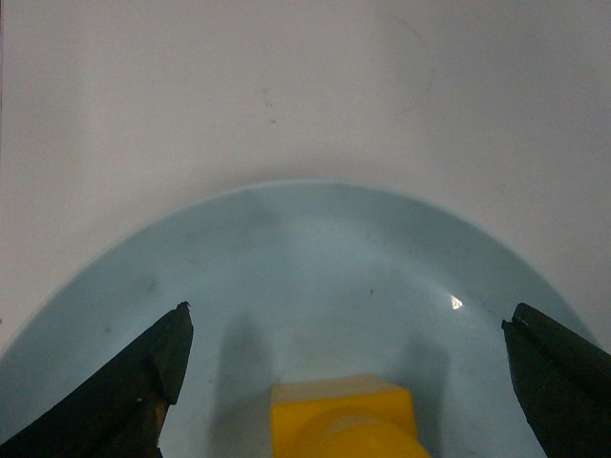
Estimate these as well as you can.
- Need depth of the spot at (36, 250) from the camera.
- 13 centimetres
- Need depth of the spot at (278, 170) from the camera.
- 14 centimetres
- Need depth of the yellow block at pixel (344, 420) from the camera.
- 8 centimetres
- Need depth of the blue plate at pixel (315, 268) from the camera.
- 13 centimetres
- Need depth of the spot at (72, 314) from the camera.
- 11 centimetres
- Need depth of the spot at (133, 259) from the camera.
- 11 centimetres
